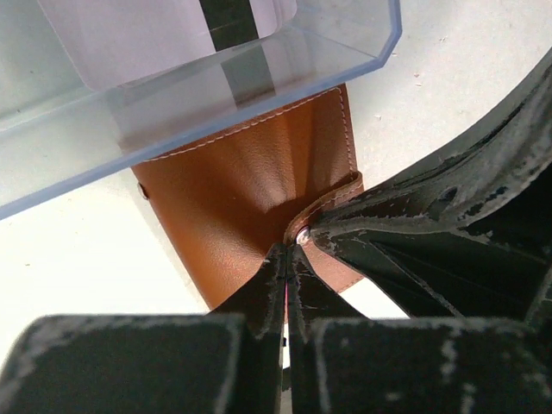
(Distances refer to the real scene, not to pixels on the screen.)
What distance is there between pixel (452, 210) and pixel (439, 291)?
0.041 metres

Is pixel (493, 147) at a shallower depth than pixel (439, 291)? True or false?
True

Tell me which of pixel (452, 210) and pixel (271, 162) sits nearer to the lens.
Pixel (452, 210)

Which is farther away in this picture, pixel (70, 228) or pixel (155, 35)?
Pixel (70, 228)

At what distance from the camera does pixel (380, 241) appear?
0.116 metres

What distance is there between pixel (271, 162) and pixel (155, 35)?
0.057 metres

